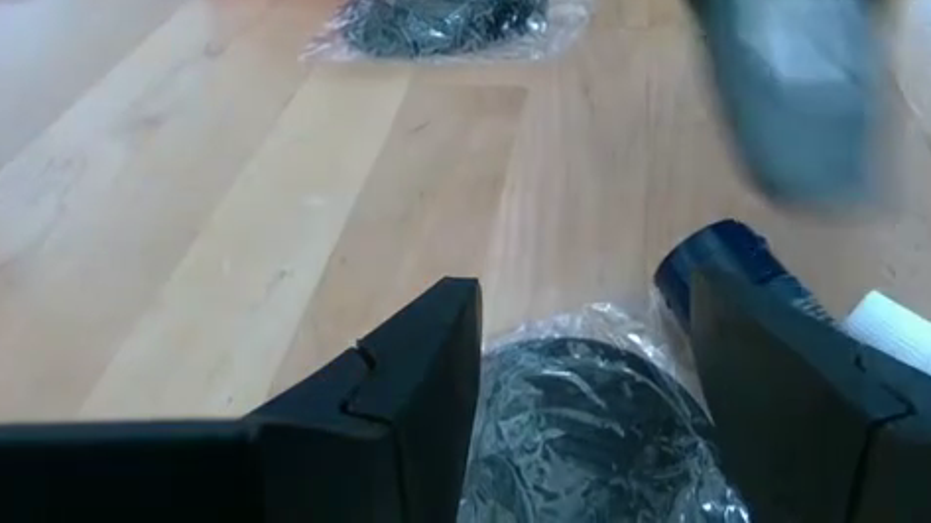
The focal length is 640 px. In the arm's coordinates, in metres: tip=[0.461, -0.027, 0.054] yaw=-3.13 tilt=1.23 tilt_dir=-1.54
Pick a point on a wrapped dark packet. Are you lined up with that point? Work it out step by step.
Wrapped dark packet: pixel (538, 386)
Going straight down, the gripper lands at: (577, 439)
Gap right in the image ≈ -0.009 m
Gap up in the image ≈ 0.013 m
Image right, in the arm's axes = (cos(yaw), sin(yaw)) = (cos(-3.13), sin(-3.13)) = (-1.000, -0.012)
Image up, in the arm's axes = (-sin(yaw), cos(yaw)) = (0.012, -1.000)
Move = gap right · image right + gap up · image up = -0.009 · (-1.000, -0.012) + 0.013 · (0.012, -1.000) = (0.009, -0.013) m
New position = tip + move = (0.461, -0.027) + (0.009, -0.013) = (0.470, -0.040) m
Length of the move = √(0.009² + (-0.013)²) = 0.016 m
Lined up (within 0.02 m)? 0.016 < 0.02, so yes
